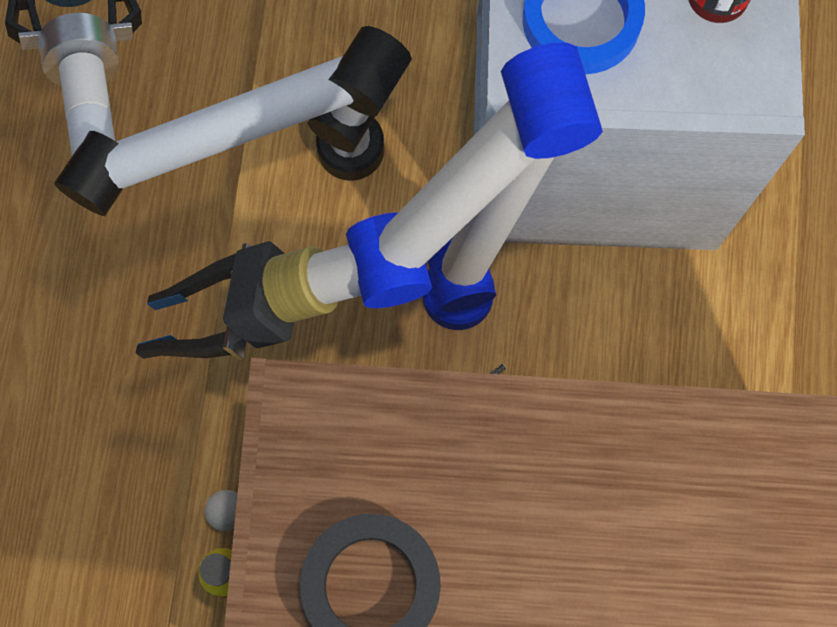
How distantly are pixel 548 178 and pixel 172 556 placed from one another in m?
1.112

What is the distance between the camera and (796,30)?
3.770 ft

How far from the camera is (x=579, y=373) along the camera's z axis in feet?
4.648

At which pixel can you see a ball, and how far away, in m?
[221,510], 1.336 m

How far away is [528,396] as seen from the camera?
3.704ft

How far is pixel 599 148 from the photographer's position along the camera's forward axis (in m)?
1.172

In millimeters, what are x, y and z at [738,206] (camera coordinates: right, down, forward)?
(323, -108, 1309)

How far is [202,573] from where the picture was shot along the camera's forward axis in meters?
1.229

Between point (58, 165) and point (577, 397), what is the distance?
139.3 centimetres

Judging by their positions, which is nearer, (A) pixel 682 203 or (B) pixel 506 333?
(A) pixel 682 203

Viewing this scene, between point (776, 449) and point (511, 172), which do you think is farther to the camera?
point (776, 449)

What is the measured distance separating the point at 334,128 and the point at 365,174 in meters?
0.129

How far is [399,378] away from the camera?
44.59 inches

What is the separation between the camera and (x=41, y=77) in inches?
90.08

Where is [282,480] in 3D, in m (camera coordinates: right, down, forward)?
(-0.117, 0.143, 1.110)

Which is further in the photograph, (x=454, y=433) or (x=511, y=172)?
(x=454, y=433)

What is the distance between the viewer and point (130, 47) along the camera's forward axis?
90.67 inches

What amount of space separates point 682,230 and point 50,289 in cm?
121.2
